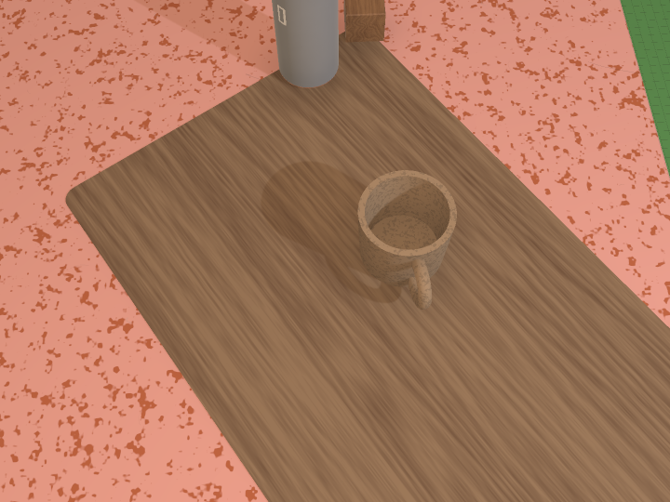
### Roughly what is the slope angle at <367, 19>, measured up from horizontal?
89°

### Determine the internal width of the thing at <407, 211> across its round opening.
6 cm

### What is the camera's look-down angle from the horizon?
63°

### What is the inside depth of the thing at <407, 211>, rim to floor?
5 cm

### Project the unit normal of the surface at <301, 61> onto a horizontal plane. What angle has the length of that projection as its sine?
90°

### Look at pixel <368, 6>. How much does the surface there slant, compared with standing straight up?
90°

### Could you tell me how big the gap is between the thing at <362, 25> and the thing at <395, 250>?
18 cm

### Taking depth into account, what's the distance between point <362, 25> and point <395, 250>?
25 cm

